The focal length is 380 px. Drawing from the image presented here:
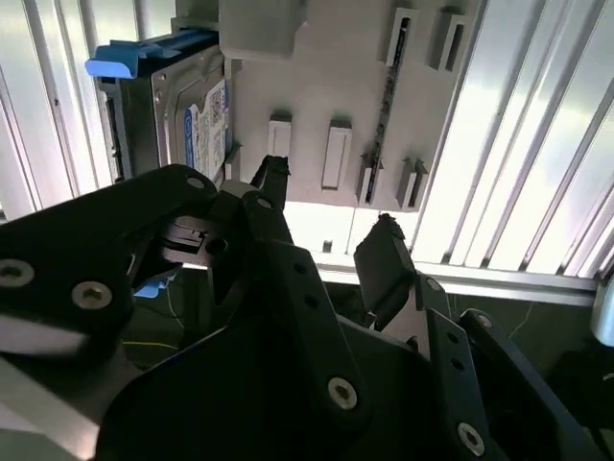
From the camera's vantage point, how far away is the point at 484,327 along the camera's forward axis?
0.111 m

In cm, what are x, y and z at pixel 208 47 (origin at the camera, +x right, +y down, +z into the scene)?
(-5.4, -10.2, 21.4)

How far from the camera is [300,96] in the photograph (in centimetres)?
29.1

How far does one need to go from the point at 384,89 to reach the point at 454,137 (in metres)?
0.075

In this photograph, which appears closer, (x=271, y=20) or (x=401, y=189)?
(x=271, y=20)

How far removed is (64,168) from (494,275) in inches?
16.68

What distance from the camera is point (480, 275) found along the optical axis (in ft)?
1.272

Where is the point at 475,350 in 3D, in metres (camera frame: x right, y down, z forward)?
(0.049, 0.035, 0.109)

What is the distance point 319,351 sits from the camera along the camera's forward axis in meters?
0.068

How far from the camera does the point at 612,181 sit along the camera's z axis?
0.329 m

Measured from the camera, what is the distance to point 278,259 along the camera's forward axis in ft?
0.287

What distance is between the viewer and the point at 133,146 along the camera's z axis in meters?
0.162

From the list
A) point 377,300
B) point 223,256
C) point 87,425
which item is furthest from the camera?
point 377,300

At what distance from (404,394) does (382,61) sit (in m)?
0.256

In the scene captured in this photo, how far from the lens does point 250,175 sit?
326mm

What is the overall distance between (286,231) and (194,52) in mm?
136

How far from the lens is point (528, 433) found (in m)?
0.087

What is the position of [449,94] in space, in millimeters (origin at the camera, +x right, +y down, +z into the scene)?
(111, -103, 290)

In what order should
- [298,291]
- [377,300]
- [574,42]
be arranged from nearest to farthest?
[298,291] → [377,300] → [574,42]

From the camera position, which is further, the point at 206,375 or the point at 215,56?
the point at 215,56

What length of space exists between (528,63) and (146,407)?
332 millimetres

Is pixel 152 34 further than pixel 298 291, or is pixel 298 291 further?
pixel 152 34

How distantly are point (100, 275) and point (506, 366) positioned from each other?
0.099m
